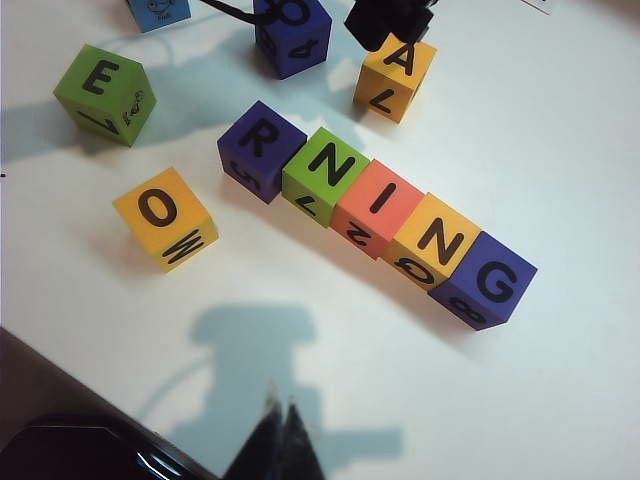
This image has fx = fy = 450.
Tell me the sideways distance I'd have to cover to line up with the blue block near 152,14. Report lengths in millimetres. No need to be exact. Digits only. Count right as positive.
-158
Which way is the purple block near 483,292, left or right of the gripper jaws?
right
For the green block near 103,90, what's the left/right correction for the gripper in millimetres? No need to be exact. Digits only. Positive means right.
-167
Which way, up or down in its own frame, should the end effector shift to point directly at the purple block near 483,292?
down
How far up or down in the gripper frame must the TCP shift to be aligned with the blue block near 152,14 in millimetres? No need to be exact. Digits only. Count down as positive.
-38
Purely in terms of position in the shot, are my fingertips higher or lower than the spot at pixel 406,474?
Higher
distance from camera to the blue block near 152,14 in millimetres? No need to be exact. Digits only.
419
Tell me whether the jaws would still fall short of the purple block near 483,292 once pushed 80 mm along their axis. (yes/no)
Yes
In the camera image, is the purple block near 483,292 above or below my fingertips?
Above
